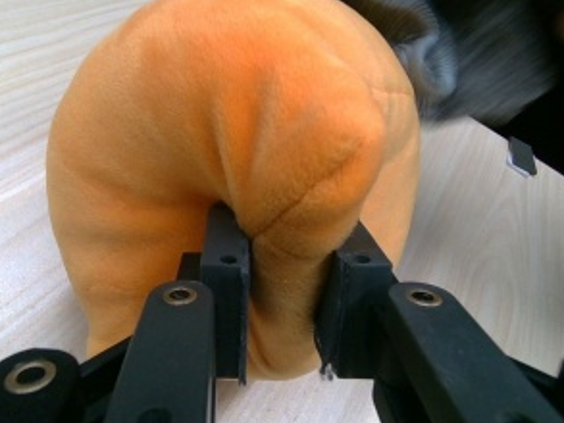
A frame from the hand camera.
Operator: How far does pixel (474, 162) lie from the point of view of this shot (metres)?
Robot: About 0.345 metres.
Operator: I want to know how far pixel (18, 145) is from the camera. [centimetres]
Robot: That's 18.8 centimetres.
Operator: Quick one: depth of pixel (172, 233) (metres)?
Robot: 0.098 metres.
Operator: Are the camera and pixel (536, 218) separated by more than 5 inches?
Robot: Yes
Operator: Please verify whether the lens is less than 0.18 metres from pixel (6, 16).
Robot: No
